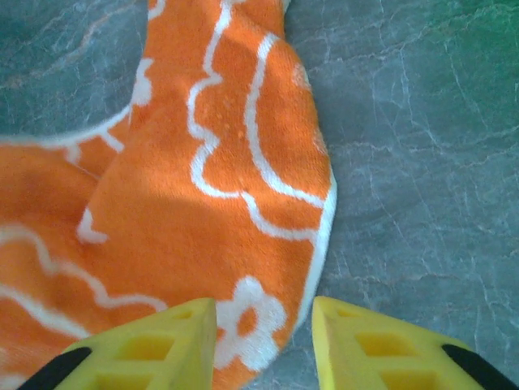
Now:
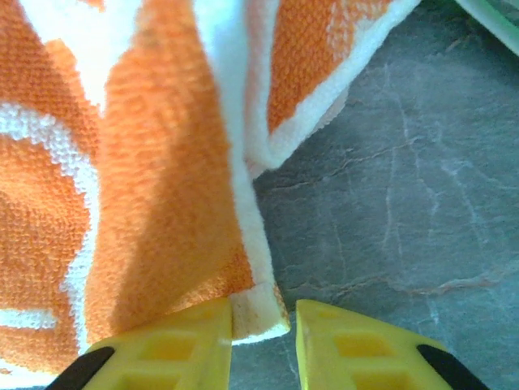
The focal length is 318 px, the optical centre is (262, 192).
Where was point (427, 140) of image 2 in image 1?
[500, 304]
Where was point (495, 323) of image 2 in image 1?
out of view
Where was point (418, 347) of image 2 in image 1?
on the gripper
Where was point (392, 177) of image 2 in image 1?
[477, 323]
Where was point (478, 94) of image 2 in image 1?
out of view
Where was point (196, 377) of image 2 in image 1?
on the gripper
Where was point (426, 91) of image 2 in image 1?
[497, 276]
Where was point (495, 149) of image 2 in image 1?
out of view
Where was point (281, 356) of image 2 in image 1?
out of view
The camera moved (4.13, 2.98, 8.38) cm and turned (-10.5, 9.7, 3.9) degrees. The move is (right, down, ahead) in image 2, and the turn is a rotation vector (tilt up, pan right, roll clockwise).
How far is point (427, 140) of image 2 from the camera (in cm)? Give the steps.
Match in image 1: (500, 304)
Lens distortion: small
Corrected for the turn = (500, 304) rotated by (10.5, -9.7, -3.9) degrees = (422, 222)
Parallax in y = 222 - 140 = 82 px
Pixels from centre = 222 - 192 = 30 px
Depth = (focal length * move down - pixels from centre * move ahead) / parallax = (318 * 2.98 - 30 * 8.38) / 82 = (947.64 - 251.4) / 82 = 696.24 / 82 = 8.5 cm
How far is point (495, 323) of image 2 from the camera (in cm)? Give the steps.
Match in image 1: out of view, so can't triangulate
Depth ~ 8.6 cm
